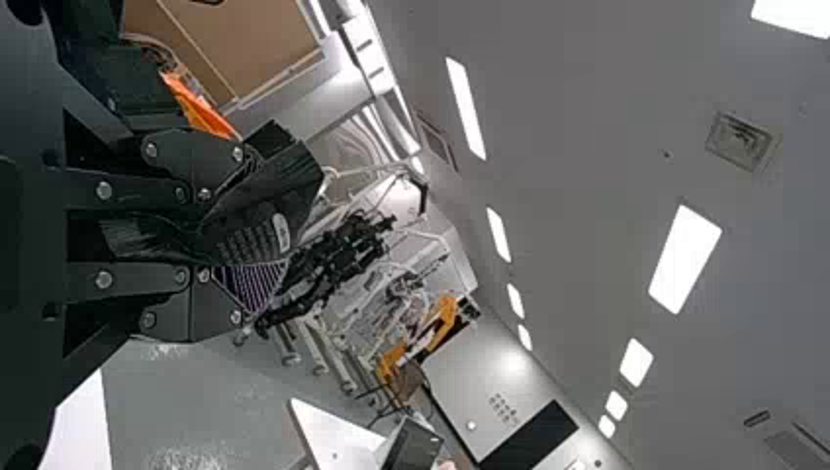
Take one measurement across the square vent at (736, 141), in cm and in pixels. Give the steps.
Physical size: about 20.6 cm
Edge pixels: (728, 159), (747, 122)
Size in pixels = sqrt((747 - 728)^2 + (159 - 122)^2) = 42 px
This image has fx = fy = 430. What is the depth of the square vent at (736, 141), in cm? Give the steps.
Distance = focal length * physical size / size in pixels = 430 * 20.6 / 42 = 210.9 cm
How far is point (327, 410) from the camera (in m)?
3.498
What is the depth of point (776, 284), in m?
2.357
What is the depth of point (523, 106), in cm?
353.1
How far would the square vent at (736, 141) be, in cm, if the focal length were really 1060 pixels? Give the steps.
Distance = focal length * physical size / size in pixels = 1060 * 20.6 / 42 = 519.9 cm
